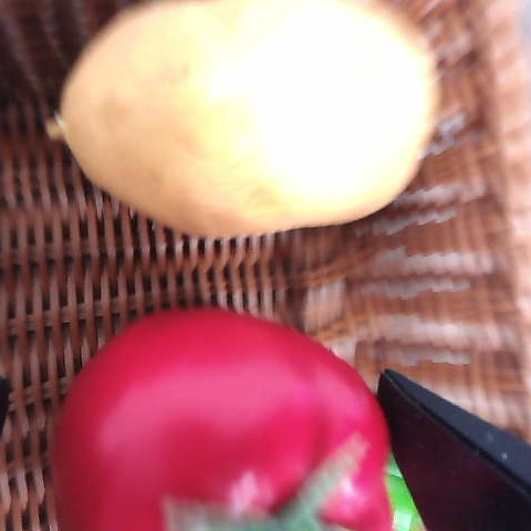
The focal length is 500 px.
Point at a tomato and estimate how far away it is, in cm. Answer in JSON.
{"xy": [220, 425], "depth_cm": 9.4}
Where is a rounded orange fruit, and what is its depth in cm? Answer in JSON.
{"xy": [248, 111], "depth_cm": 10.9}
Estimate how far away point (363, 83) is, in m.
0.117
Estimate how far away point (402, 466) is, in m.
0.110
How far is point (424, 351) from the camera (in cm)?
15.8
